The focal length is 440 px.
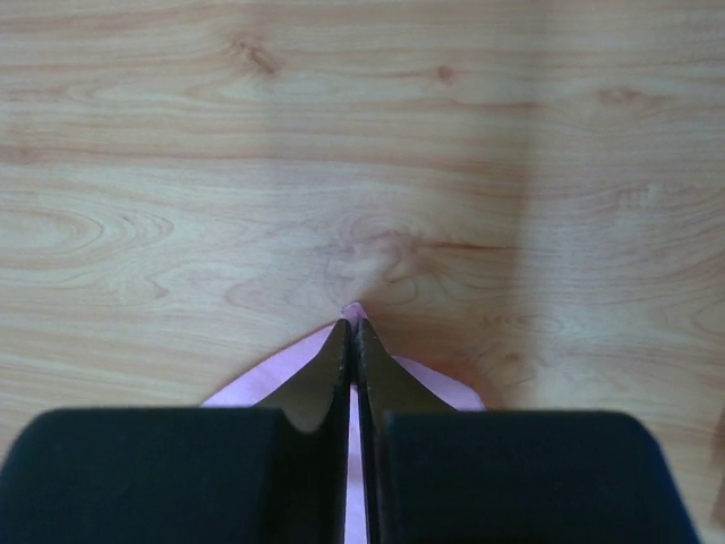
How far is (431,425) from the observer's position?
0.110 feet

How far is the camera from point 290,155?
139mm

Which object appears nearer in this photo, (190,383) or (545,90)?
(545,90)

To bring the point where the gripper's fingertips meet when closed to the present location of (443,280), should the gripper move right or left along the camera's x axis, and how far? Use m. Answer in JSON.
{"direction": "right", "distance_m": 0.028}

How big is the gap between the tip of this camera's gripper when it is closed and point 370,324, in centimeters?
0.6

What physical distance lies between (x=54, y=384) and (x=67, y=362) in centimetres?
1.7

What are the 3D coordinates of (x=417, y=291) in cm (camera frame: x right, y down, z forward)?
(1.9, 0.7, 14.3)

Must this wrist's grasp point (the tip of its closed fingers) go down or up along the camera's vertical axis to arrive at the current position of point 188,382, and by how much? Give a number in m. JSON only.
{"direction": "down", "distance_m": 0.026}

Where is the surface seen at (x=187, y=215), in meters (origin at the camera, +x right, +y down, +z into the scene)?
(-0.060, -0.019, 0.155)

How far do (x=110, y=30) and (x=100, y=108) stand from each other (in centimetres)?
2.6

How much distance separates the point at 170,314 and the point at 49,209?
0.06m

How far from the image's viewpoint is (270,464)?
3.2cm

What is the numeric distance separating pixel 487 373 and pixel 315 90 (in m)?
0.10

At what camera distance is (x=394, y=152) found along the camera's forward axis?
131 millimetres

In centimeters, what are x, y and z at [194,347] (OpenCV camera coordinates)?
(-6.5, 3.1, 17.4)

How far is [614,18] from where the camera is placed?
10.7cm

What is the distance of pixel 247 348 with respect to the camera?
0.17m

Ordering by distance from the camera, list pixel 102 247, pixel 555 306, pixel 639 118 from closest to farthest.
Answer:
pixel 639 118, pixel 555 306, pixel 102 247

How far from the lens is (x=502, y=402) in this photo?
5.81 inches

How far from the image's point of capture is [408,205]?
135 mm

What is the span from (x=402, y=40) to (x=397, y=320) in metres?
0.09

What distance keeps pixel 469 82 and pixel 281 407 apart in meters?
0.10

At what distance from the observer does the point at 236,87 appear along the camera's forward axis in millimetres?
136

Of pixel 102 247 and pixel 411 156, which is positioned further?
pixel 102 247

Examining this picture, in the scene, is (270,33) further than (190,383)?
No

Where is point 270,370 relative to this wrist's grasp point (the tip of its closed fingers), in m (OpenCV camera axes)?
(-0.032, 0.017, 0.015)

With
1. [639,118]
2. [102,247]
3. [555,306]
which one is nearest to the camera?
[639,118]
